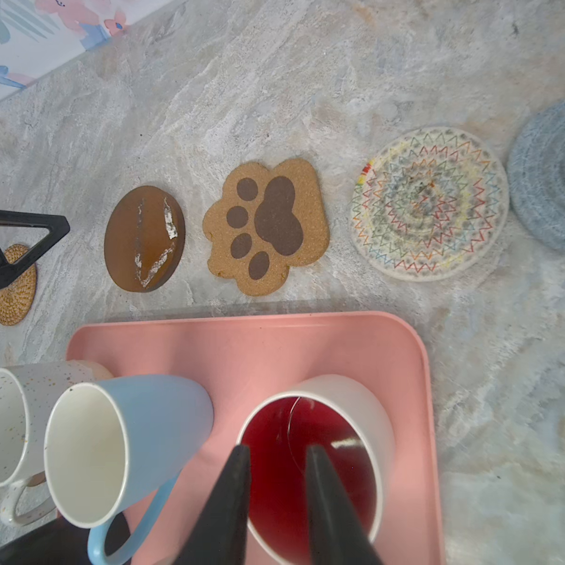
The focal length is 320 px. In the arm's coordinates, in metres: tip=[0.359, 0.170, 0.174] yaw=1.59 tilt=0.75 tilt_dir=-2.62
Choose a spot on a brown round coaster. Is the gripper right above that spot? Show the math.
Brown round coaster: at (146, 226)
Spot straight below the gripper: (349, 410)
Error right in the picture ≈ -0.232 m
Error up in the picture ≈ 0.150 m
Picture right, in the arm's axes = (cos(yaw), sin(yaw)) = (cos(1.59), sin(1.59)) = (-0.019, 1.000)
Picture up, in the arm's axes = (-sin(yaw), cos(yaw)) = (-1.000, -0.019)
Move = error right · picture right + error up · picture up = -0.232 · (-0.019, 1.000) + 0.150 · (-1.000, -0.019) = (-0.146, -0.235) m
Target = tip + move = (0.359, 0.170) + (-0.146, -0.235) = (0.213, -0.065) m
Length of the move = √((-0.146)² + (-0.235)²) = 0.277 m
Lined up (within 0.02 m)? 0.277 ≥ 0.02, so no
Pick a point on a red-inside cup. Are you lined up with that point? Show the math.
Red-inside cup: at (296, 422)
Spot straight below the gripper: (349, 410)
Error right in the picture ≈ -0.055 m
Error up in the picture ≈ -0.023 m
Picture right, in the arm's axes = (cos(yaw), sin(yaw)) = (cos(1.59), sin(1.59)) = (-0.019, 1.000)
Picture up, in the arm's axes = (-sin(yaw), cos(yaw)) = (-1.000, -0.019)
Move = error right · picture right + error up · picture up = -0.055 · (-0.019, 1.000) + (-0.023) · (-1.000, -0.019) = (0.024, -0.055) m
Target = tip + move = (0.359, 0.170) + (0.024, -0.055) = (0.383, 0.115) m
Length of the move = √(0.024² + (-0.055)²) = 0.060 m
Lined up (within 0.02 m)? 0.060 ≥ 0.02, so no
